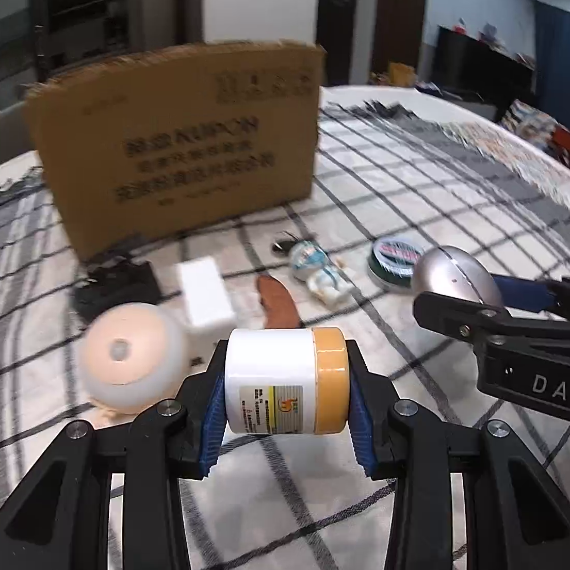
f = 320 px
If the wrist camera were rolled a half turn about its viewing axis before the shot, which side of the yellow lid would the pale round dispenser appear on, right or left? Right.
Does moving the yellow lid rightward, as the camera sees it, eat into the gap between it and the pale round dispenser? No.
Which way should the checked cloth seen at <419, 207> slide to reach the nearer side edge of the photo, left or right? Right.
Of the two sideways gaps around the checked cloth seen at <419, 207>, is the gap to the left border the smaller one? No.
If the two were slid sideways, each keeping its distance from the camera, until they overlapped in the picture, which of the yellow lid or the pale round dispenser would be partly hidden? The pale round dispenser.
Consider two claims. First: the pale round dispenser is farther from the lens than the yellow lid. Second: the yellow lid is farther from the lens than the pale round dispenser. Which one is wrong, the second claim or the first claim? The second claim.
